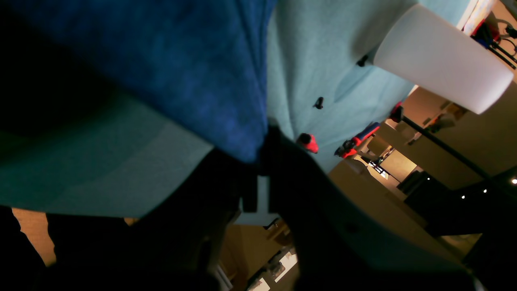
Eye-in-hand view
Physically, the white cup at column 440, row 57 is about 13.8 centimeters in length.
